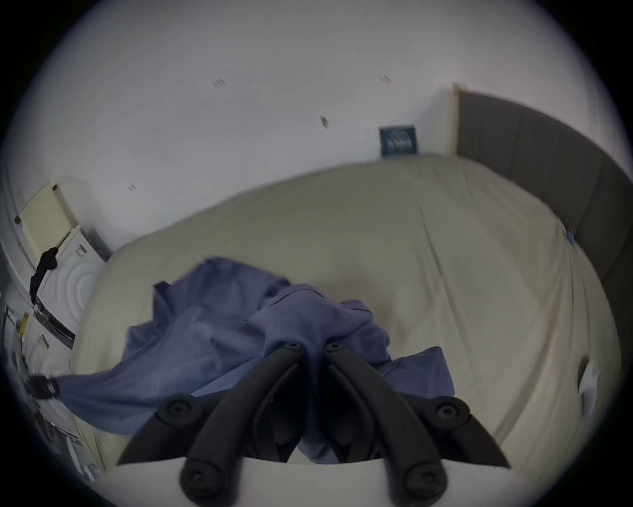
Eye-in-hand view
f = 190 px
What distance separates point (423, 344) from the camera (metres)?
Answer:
It's about 0.197 m away.
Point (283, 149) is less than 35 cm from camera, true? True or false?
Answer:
False.
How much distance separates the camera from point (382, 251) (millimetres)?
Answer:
320 mm from the camera.
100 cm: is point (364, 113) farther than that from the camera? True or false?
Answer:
False.
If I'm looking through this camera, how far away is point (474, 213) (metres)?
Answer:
0.323 m from the camera.
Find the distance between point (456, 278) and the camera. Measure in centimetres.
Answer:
Around 24.3 cm.
